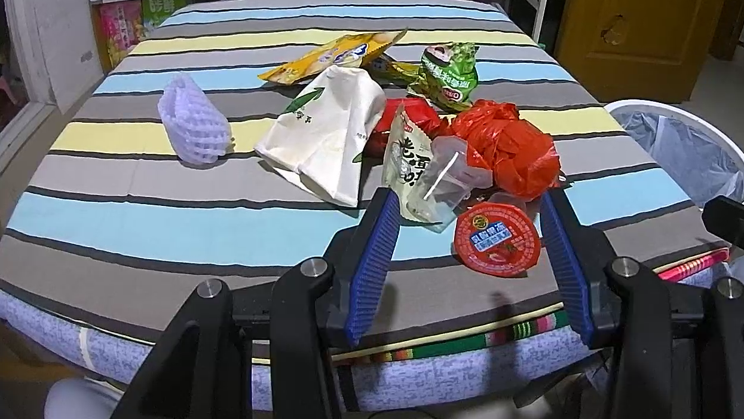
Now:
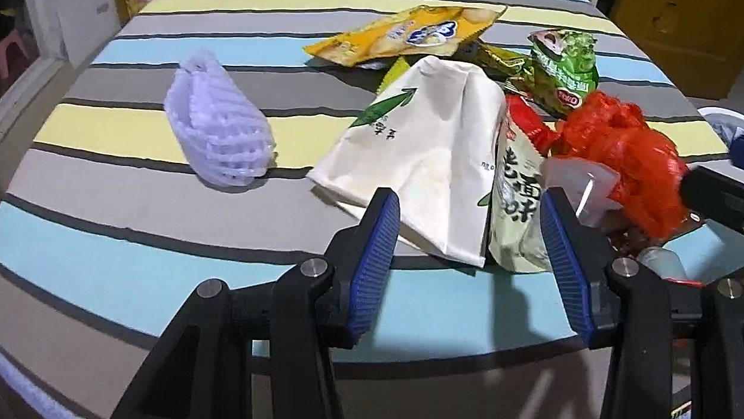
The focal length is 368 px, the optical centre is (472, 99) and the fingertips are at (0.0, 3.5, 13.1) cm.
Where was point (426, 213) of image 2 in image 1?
[325, 171]
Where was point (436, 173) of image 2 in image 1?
[335, 145]
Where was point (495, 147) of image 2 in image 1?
[374, 126]
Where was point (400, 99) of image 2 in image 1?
[313, 94]
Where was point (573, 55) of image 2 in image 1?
[459, 61]
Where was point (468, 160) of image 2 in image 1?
[350, 133]
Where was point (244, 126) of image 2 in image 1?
[211, 120]
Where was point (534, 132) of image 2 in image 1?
[422, 122]
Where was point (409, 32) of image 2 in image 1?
[334, 55]
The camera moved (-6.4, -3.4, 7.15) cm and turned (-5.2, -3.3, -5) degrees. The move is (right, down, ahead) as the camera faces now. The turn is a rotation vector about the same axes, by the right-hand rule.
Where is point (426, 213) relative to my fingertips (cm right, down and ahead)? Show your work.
Same point in image 1: (325, 171)
Lens distortion: small
Without the rotation = (325, 171) rotated by (5.2, 3.3, 5) degrees = (347, 124)
Disparity in y = 124 - 213 = -89 px
Pixels from centre = 124 - 99 = 25 px
Depth = (focal length × move down - pixels from centre × move ahead) / disparity = (368 × (-3.4) - 25 × 7.15) / (-89) = (-1251.2 - 178.75) / (-89) = -1429.95 / (-89) = 16.1 cm
Right of the camera ≈ -2.1 cm
Down from the camera ≈ 5.2 cm
Offset = (right, down, depth) - fingertips = (-2.1, 5.2, 16.1) - (0.0, 3.5, 13.1) = (-2.1, 1.7, 3.0) cm
Is that point where the fingertips would close? no
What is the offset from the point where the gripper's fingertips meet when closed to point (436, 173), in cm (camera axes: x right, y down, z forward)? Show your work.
Same point in image 1: (335, 145)
Lens distortion: too large to triangulate
Depth by eye ≈ 16.2 cm
Right of the camera = (x - centre x) × depth / focal length = (436 - 472) × 16.2 / 368 = -1.6 cm
Down from the camera = (y - centre y) × depth / focal length = (173 - 99) × 16.2 / 368 = 3.3 cm
Offset = (right, down, depth) - fingertips = (-1.6, 3.3, 16.2) - (0.0, 3.5, 13.1) = (-1.6, -0.2, 3.1) cm
Is that point where the fingertips would close? no
